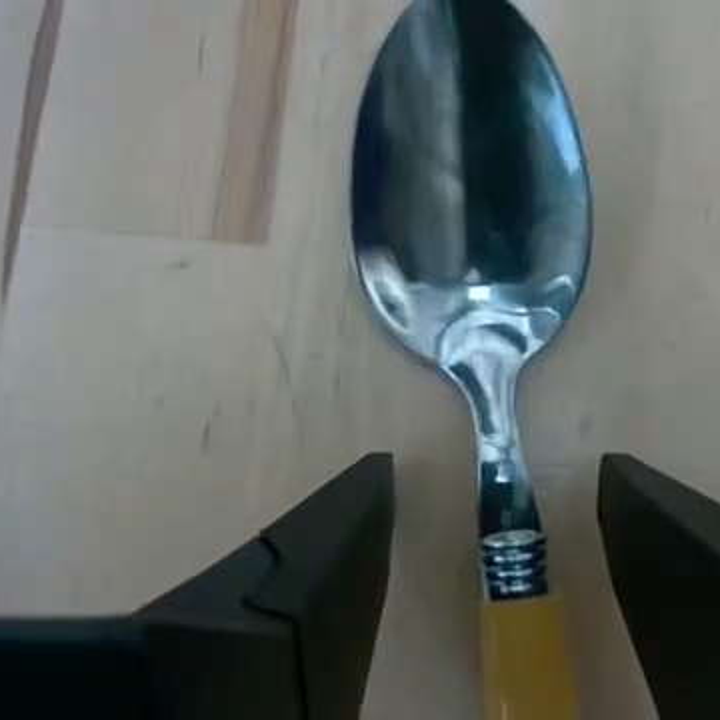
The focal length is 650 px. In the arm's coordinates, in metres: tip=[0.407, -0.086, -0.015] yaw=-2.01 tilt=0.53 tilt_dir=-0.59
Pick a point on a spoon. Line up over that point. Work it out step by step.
Spoon: at (473, 221)
Spot straight below the gripper: (501, 479)
Error right in the image ≈ -0.005 m
Error up in the image ≈ 0.042 m
Image right, in the arm's axes = (cos(yaw), sin(yaw)) = (cos(-2.01), sin(-2.01)) = (-0.425, -0.905)
Image up, in the arm's axes = (-sin(yaw), cos(yaw)) = (0.905, -0.425)
Move = error right · image right + error up · image up = -0.005 · (-0.425, -0.905) + 0.042 · (0.905, -0.425) = (0.040, -0.013) m
Goal = tip + move = (0.407, -0.086) + (0.040, -0.013) = (0.447, -0.099) m
Length of the move = √(0.040² + (-0.013)²) = 0.042 m
Lined up before moving (within 0.02 m)? 0.042 ≥ 0.02, so no
